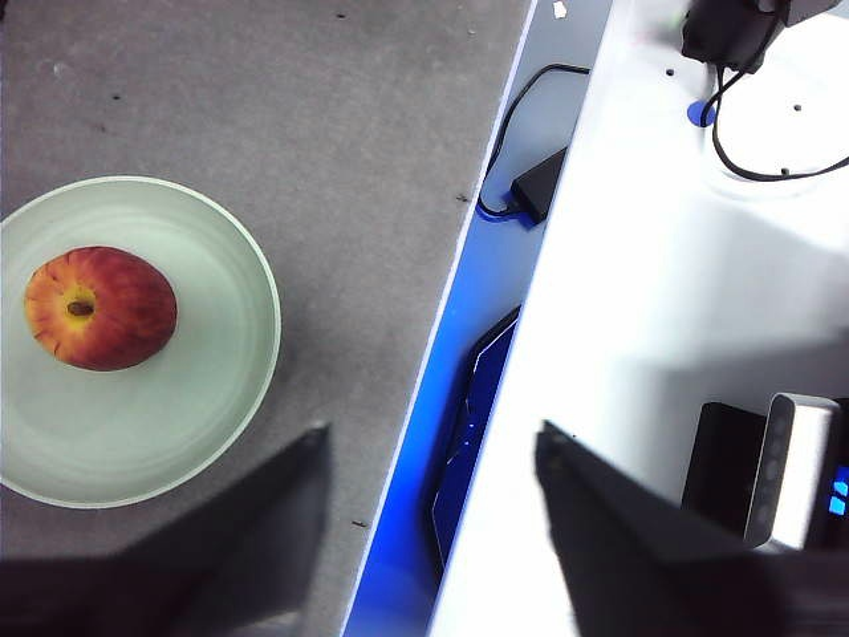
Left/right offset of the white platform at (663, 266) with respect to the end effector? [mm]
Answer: 151 mm right
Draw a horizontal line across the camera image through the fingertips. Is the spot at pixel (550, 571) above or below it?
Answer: below
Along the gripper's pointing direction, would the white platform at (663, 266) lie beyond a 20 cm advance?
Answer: yes
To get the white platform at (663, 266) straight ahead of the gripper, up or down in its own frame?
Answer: down
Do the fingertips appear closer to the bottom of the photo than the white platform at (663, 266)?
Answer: yes
